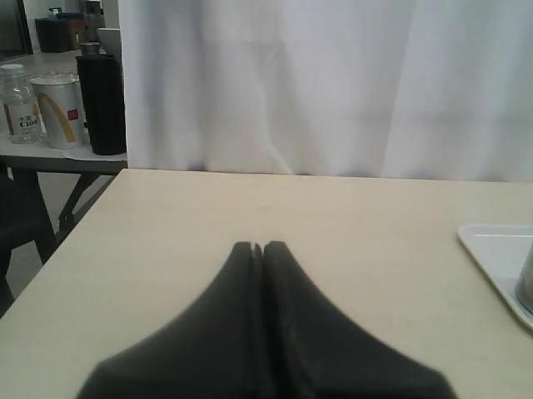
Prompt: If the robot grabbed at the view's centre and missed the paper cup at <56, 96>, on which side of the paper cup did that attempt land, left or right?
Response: right

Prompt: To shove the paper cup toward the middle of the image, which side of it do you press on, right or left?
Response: left

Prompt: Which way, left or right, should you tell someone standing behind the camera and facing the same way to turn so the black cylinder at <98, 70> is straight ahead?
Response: left

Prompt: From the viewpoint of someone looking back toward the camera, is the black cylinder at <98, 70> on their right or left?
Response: right

